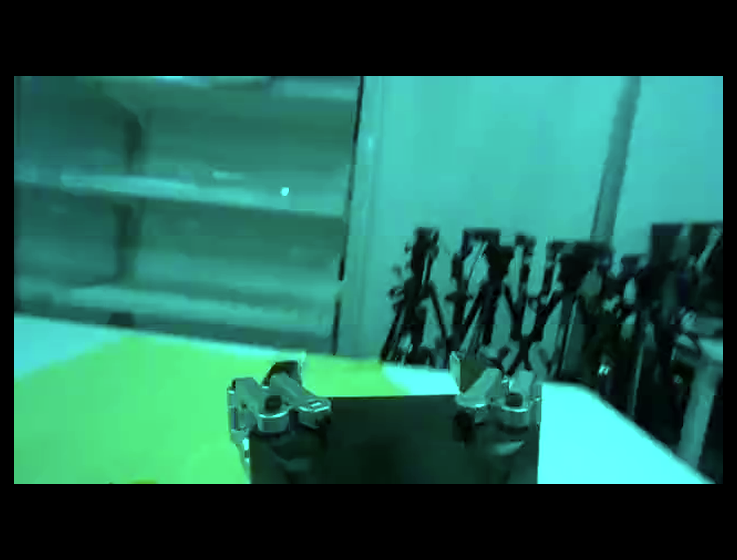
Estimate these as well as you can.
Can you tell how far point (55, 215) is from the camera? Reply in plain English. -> From the viewpoint of this photo, point (55, 215) is 43.9 in away.
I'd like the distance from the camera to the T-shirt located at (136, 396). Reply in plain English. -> By my estimate, the T-shirt located at (136, 396) is 14.1 in from the camera.
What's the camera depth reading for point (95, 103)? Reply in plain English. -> The depth of point (95, 103) is 43.7 in.
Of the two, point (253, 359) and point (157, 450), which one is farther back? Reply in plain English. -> Of point (253, 359) and point (157, 450), the one farther from the camera is point (253, 359).
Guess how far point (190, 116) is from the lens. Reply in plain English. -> Looking through the camera, point (190, 116) is about 43.3 in away.
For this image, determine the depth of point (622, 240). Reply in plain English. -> Along the camera's viewing axis, point (622, 240) is 48.0 in out.
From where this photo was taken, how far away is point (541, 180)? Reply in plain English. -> Relative to the camera, point (541, 180) sits at a depth of 46.1 in.
